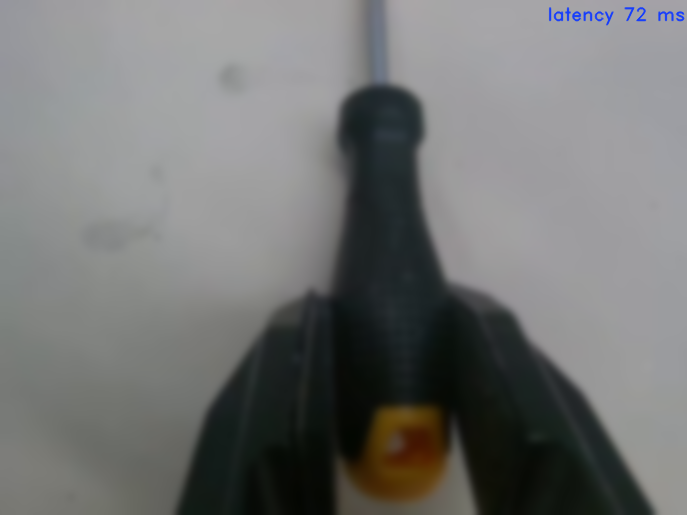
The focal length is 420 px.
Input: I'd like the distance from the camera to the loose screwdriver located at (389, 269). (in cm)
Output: Approximately 8.1 cm
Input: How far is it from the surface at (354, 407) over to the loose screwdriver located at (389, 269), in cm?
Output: Approximately 2.6 cm
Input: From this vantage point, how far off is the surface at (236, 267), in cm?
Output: Approximately 9.5 cm
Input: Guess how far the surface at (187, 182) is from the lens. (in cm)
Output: Approximately 10.1 cm
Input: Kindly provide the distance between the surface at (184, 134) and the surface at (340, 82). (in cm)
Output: Approximately 4.1 cm
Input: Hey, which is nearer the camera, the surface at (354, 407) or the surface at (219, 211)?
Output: The surface at (354, 407)
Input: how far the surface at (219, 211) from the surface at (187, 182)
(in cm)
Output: Approximately 1.1 cm
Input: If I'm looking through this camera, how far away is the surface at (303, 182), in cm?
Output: Approximately 10.0 cm
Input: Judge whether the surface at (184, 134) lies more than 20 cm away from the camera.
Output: No
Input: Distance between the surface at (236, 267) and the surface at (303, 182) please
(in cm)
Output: Approximately 2.5 cm
